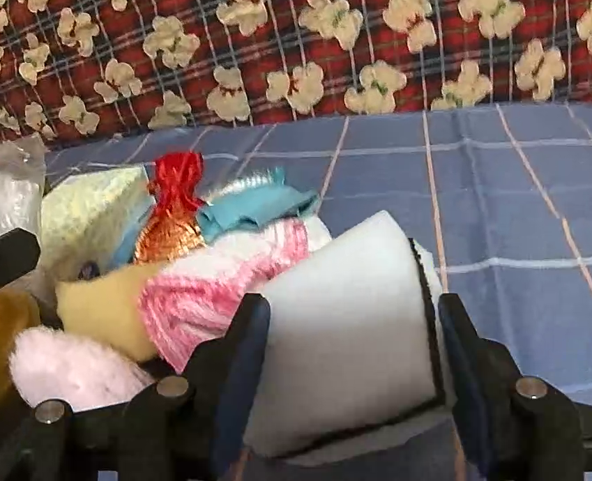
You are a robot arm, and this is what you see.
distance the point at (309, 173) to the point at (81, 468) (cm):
33.5
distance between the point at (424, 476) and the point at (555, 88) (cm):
46.4
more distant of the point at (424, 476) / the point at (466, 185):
point at (466, 185)
